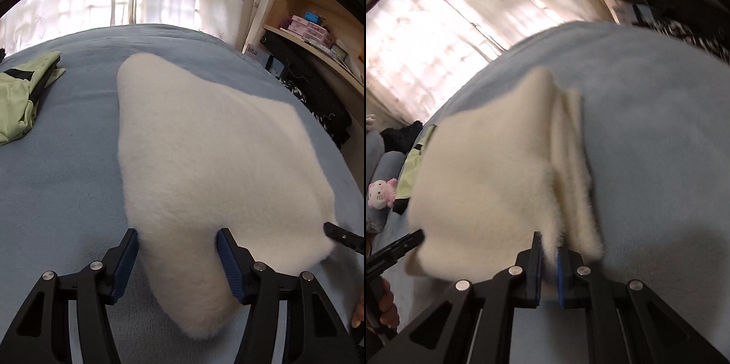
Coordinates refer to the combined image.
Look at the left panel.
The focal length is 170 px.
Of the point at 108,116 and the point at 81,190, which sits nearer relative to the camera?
the point at 81,190

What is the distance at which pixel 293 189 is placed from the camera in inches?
6.10

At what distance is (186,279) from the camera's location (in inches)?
3.98

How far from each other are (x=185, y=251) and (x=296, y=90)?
105.2cm

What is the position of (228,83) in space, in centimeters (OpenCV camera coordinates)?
(12.0, -25.3, 37.8)

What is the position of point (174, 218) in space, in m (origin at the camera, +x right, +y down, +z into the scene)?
(-0.005, 0.023, 0.108)

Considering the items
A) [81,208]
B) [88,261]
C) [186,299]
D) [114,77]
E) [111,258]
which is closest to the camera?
[111,258]

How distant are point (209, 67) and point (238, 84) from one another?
106 millimetres

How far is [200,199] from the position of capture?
0.376ft

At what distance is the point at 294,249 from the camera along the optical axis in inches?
5.15

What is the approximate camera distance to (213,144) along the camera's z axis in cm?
13.7

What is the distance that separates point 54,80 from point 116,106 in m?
0.219

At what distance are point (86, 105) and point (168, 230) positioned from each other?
9.64 inches

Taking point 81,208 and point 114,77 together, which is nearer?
point 81,208

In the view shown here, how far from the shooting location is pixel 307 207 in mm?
154

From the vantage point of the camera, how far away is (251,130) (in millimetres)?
171

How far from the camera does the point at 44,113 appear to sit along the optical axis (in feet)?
0.667

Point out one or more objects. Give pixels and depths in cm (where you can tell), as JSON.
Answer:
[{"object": "large cream fleece garment", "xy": [204, 156], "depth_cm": 12.9}, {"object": "blue bed", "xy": [36, 196], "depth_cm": 13.6}, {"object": "curtained window", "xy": [120, 14]}]
